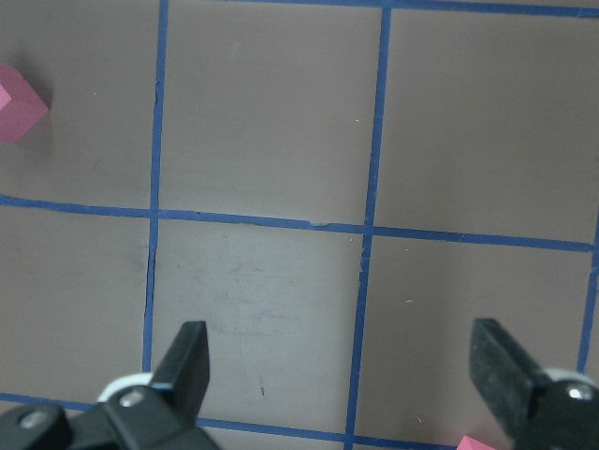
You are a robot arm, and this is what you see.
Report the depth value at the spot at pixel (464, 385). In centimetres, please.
About 47 cm.
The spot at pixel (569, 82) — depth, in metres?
About 0.44 m.
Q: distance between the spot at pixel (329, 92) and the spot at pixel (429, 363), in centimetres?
About 31 cm.
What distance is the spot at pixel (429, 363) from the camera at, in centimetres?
About 48 cm.
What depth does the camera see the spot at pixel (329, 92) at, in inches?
About 18 in.
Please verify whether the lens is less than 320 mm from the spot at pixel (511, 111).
No.
